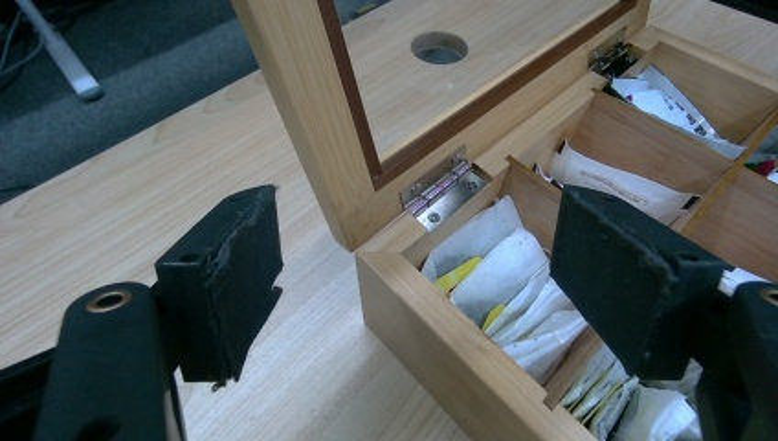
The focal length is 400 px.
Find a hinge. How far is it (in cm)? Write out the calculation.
Position in the image: (446, 188)
Opposite edges: (430, 173), (456, 208)
Apparent span = √((456 − 430)² + (208 − 173)²) = 44 px
Physical span ≈ 1.8 cm
Depth = focal length × physical span / apparent span = 400 × 1.8 / 44 = 16.4 cm
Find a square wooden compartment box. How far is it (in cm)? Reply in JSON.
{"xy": [388, 114], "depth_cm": 29.9}
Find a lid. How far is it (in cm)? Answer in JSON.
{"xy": [388, 85], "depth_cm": 31.9}
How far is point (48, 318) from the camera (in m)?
0.208
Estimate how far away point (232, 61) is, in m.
1.413
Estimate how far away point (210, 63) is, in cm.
140.9
